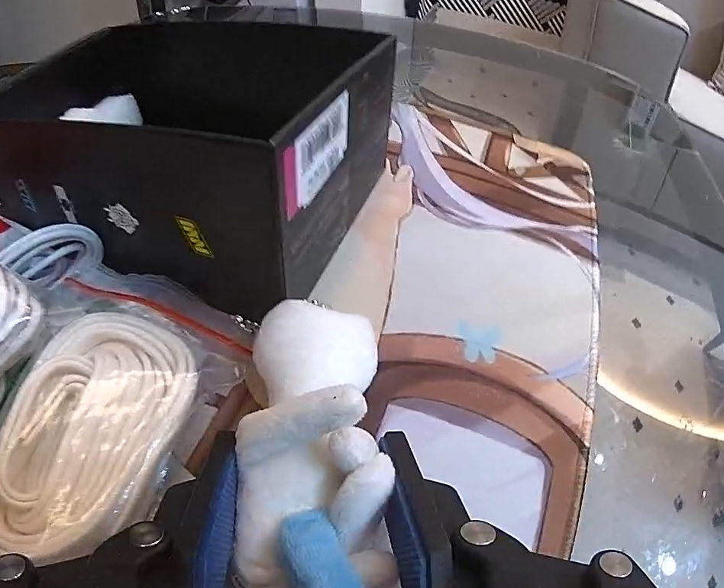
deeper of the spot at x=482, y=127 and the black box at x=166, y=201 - The spot at x=482, y=127
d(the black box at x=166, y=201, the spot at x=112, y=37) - 7.0 inches
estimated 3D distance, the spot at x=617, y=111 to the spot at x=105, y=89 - 17.4 inches
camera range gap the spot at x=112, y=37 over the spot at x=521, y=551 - 5.9 inches
